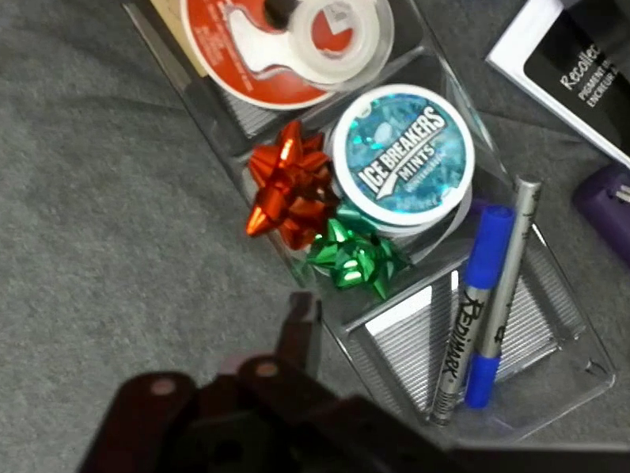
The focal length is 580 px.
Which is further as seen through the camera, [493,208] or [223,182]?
[223,182]

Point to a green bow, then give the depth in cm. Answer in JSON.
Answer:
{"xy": [358, 259], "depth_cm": 32.2}

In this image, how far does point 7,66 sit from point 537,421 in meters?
0.405

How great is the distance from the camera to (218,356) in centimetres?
38.7

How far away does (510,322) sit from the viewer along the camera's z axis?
380mm

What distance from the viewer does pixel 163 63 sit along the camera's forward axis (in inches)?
13.92

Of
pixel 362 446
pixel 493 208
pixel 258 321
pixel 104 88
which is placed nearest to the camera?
pixel 362 446

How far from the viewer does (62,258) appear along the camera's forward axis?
378mm

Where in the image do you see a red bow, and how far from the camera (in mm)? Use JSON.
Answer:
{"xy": [291, 183], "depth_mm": 295}

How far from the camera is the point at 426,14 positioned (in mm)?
355

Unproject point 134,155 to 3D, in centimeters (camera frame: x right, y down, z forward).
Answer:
(-10.8, -4.9, 36.6)

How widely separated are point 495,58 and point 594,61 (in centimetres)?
6.0

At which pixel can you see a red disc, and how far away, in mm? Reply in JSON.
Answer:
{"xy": [222, 13], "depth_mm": 302}

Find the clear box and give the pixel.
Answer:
(404, 337)

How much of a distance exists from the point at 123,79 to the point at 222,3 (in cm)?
8.9

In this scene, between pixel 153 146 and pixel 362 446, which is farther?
pixel 153 146

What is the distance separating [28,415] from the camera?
39.6cm

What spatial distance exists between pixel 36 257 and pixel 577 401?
0.369 m

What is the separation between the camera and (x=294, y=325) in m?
0.136

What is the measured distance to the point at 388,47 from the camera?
11.77 inches

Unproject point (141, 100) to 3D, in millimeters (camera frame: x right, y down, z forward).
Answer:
(-102, -80, 358)
